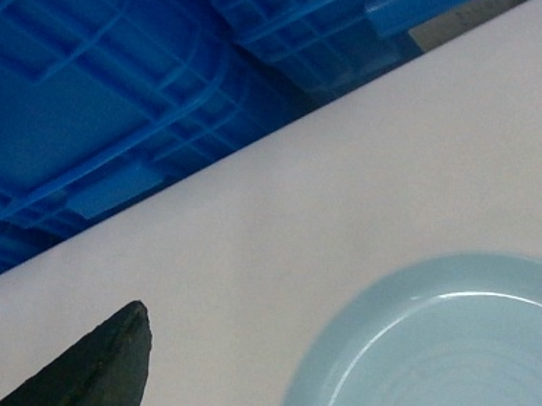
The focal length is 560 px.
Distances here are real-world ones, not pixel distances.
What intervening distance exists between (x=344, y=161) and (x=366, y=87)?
6.0cm

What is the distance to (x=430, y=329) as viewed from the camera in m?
0.261

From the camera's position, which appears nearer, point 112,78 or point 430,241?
point 430,241

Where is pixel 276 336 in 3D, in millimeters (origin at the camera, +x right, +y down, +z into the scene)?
(4, 78, 326)

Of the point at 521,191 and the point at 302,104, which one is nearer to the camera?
the point at 521,191

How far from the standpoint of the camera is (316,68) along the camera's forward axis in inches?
16.70

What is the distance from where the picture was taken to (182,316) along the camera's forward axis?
1.292ft

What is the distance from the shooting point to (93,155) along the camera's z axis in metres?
0.473

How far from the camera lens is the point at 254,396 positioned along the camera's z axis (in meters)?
0.315

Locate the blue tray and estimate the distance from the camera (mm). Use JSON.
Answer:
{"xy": [473, 392], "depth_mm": 234}

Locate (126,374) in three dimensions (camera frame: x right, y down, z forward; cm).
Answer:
(-2.3, 2.7, 9.1)

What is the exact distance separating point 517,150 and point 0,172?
420mm

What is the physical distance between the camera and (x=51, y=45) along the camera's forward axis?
37.2cm

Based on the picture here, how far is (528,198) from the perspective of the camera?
0.856ft

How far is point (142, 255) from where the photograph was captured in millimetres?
461

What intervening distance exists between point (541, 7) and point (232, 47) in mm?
215

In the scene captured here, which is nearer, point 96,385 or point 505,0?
point 96,385

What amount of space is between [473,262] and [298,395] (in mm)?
116
